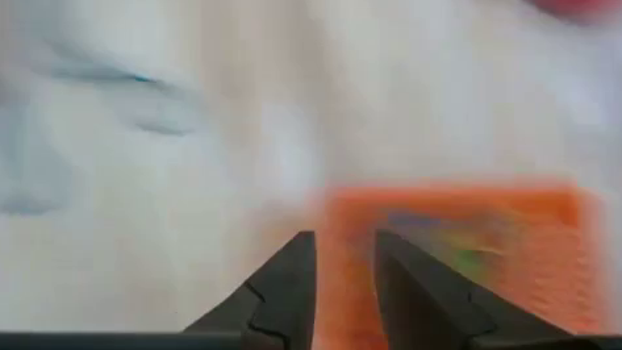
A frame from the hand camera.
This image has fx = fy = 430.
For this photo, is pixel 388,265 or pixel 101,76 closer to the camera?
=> pixel 388,265
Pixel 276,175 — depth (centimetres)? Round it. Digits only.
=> 23
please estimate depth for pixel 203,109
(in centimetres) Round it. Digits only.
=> 22
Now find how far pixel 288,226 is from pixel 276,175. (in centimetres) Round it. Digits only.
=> 3
